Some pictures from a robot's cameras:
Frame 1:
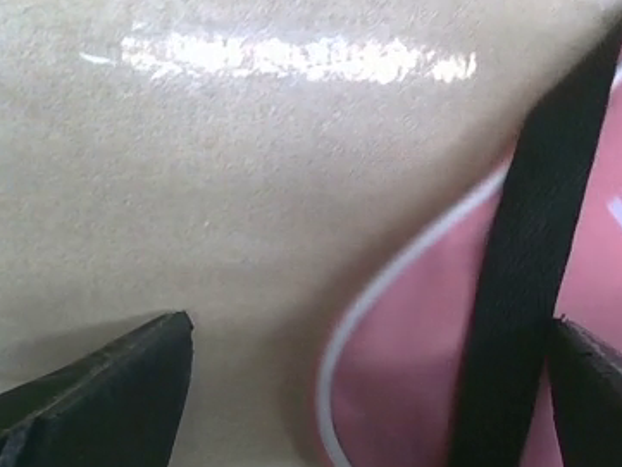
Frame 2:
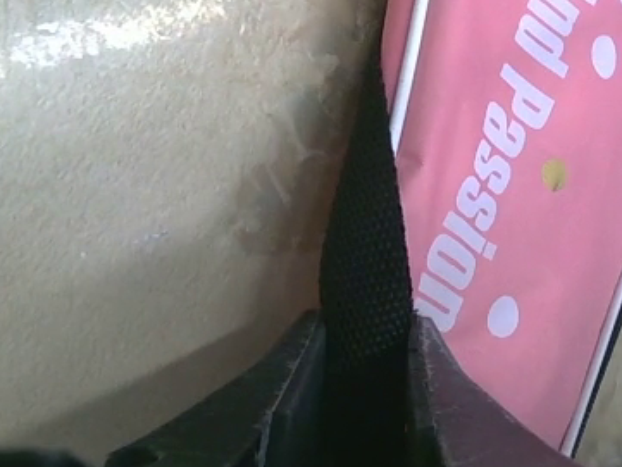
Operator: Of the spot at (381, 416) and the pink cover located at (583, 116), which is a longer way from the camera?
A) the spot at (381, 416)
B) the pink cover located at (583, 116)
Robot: B)
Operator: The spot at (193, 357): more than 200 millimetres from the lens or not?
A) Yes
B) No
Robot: B)
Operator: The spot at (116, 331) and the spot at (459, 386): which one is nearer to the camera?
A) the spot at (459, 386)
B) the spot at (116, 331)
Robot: A)
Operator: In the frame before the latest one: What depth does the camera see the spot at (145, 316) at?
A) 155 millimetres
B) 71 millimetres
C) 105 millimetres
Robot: A)
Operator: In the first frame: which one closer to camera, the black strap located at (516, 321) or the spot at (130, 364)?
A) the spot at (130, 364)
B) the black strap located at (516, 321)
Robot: A)
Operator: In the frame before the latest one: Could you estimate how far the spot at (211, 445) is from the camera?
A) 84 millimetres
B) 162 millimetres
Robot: B)
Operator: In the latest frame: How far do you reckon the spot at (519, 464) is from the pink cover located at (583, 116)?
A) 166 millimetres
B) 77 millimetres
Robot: A)
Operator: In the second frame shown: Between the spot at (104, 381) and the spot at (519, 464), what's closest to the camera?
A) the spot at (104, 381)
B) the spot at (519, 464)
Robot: B)
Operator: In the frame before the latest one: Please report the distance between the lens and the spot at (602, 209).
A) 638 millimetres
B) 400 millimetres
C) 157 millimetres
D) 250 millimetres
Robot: C)
